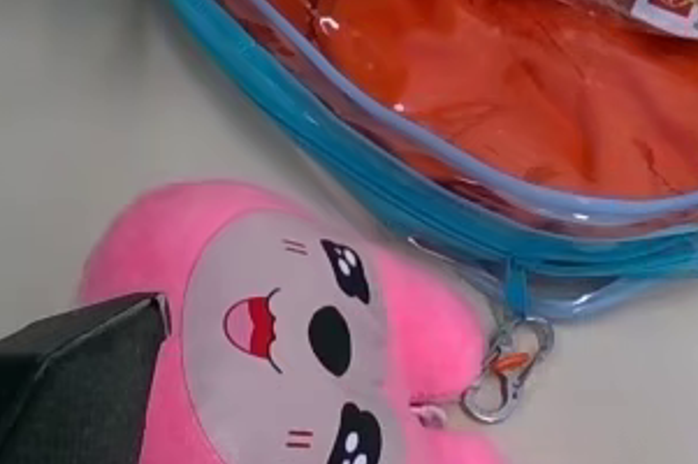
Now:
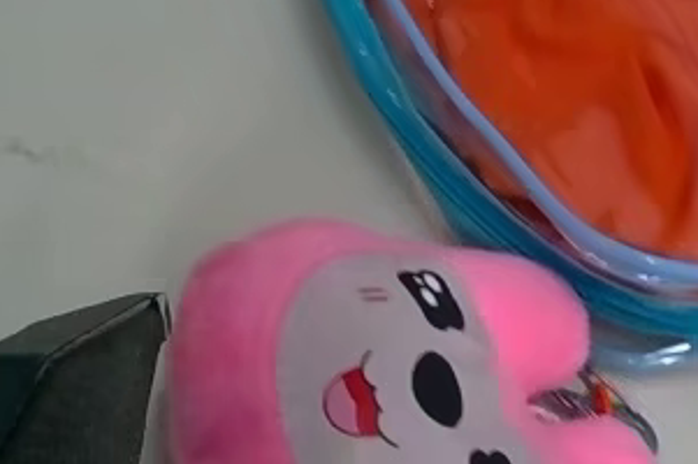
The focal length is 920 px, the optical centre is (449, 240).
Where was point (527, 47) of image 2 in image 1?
[411, 47]
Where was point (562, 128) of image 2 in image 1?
[461, 113]
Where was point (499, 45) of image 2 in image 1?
[386, 47]
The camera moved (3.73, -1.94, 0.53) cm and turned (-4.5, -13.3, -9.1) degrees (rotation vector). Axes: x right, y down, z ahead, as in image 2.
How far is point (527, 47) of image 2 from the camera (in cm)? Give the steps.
In image 1: (411, 47)
Lens distortion: small
Corrected for the turn = (411, 47) rotated by (4.5, 13.3, 9.1) degrees = (666, -21)
Shift in x = 666 - 527 = 139 px
Pixels from centre = 666 - 449 = 217 px
Depth = (focal length * move right - pixels from centre * move ahead) / shift = (920 * 3.73 - 217 * 0.53) / 139 = (3431.6 - 115.01) / 139 = 3316.59 / 139 = 23.9 cm
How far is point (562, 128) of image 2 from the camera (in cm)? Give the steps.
In image 1: (461, 113)
Lens distortion: small
Corrected for the turn = (461, 113) rotated by (4.5, 13.3, 9.1) degrees = (707, 54)
Shift in x = 707 - 562 = 145 px
Pixels from centre = 707 - 449 = 258 px
Depth = (focal length * move right - pixels from centre * move ahead) / shift = (920 * 3.73 - 258 * 0.53) / 145 = (3431.6 - 136.74) / 145 = 3294.86 / 145 = 22.7 cm
